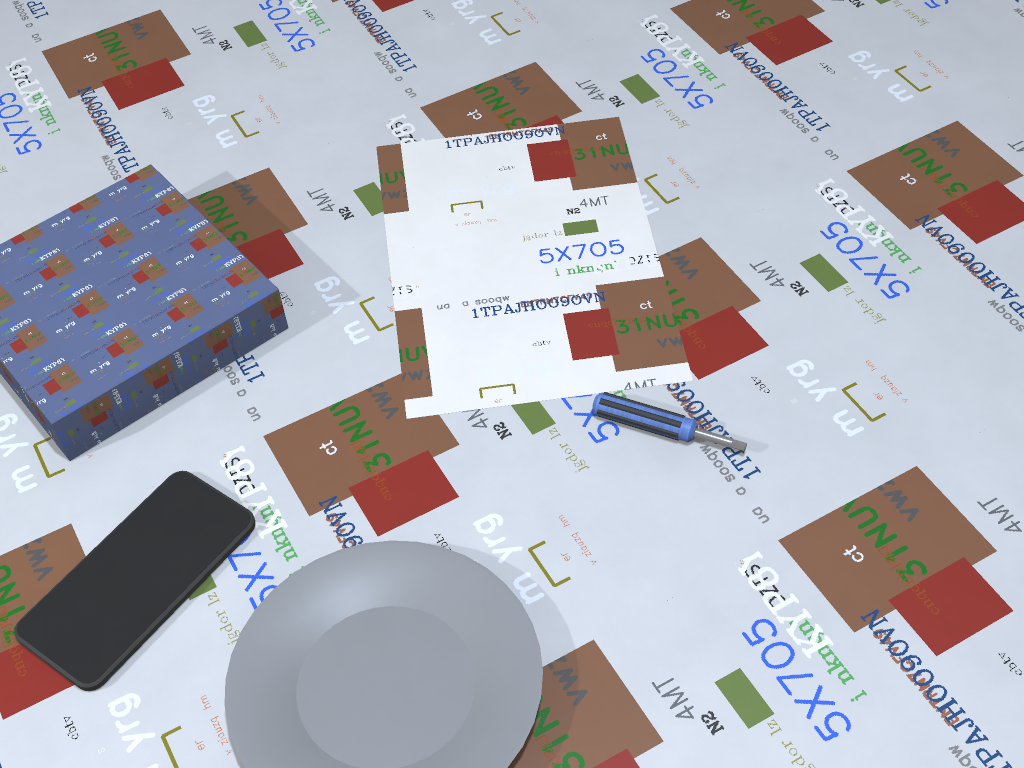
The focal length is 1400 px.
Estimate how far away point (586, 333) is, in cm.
105.5
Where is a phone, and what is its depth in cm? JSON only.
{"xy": [134, 580], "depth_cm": 92.6}
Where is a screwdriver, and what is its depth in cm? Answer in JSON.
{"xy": [656, 420], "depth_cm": 98.1}
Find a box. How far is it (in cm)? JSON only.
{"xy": [124, 309], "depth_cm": 103.0}
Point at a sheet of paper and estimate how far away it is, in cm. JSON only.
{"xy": [524, 269], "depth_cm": 110.0}
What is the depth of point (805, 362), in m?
1.03
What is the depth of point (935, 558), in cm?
92.0
